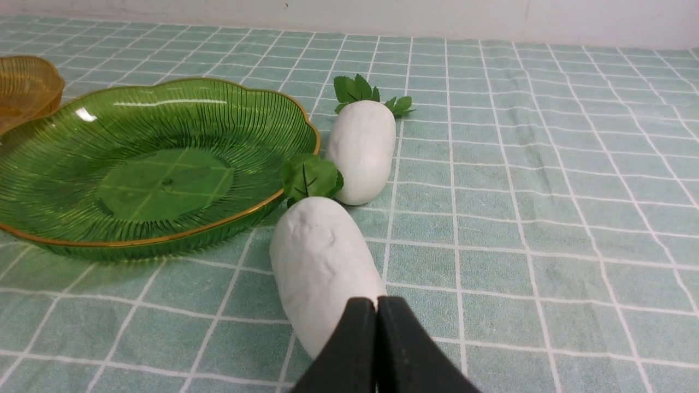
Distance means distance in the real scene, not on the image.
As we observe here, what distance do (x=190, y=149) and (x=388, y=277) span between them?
23.6 cm

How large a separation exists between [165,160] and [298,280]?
23.8cm

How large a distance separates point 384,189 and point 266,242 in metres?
0.110

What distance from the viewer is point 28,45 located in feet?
2.213

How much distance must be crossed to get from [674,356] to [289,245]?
0.729ft

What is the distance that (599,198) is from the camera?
39.6 centimetres

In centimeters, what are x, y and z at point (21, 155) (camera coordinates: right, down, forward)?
(-26.7, -3.9, 39.2)

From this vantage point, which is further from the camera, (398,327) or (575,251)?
(575,251)

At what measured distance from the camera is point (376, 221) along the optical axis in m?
0.370

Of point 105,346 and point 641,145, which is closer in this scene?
point 105,346

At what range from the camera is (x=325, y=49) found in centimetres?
67.6

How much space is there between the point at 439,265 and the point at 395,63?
37.9 centimetres

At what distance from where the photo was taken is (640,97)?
1.809 feet

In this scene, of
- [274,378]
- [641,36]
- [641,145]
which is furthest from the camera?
[641,36]

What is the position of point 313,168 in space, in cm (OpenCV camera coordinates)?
(-3.3, -2.6, 35.0)

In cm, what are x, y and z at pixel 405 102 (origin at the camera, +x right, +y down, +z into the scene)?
(4.6, -10.4, 50.2)

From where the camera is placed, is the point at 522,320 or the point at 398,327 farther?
the point at 522,320

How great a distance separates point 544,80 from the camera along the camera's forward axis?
592 millimetres

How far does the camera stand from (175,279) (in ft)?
1.033

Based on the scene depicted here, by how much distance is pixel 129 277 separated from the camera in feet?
1.031

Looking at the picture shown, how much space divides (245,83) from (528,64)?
1.163ft

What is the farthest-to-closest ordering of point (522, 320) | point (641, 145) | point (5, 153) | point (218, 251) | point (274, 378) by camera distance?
point (641, 145), point (5, 153), point (218, 251), point (522, 320), point (274, 378)

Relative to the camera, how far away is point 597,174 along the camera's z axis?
0.423 m
